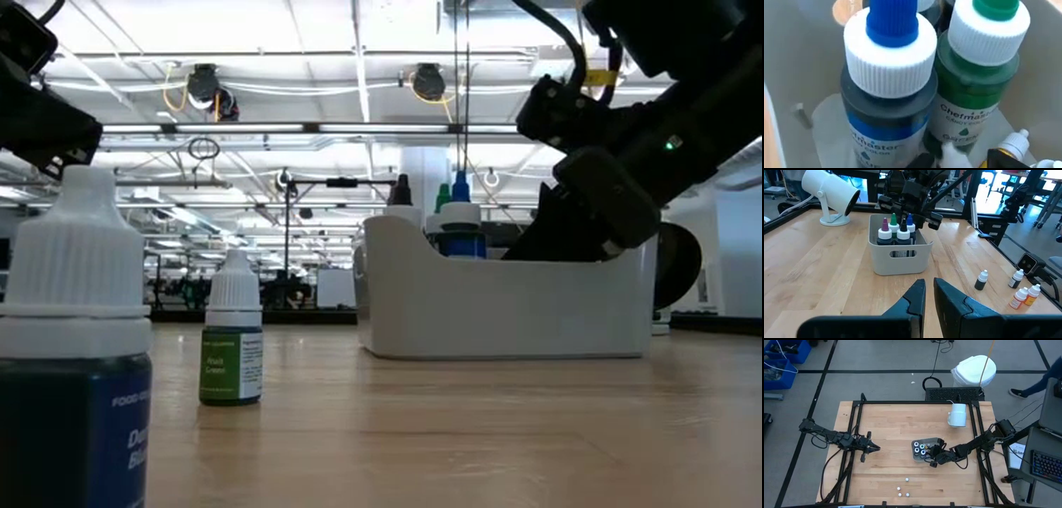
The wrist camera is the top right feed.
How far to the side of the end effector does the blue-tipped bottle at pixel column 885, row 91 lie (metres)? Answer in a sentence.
Measured left/right from the fingertips, the blue-tipped bottle at pixel column 885, row 91 sits 0.027m left.

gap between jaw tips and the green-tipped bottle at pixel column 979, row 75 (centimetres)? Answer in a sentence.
The gap between the jaw tips and the green-tipped bottle at pixel column 979, row 75 is about 3.6cm.

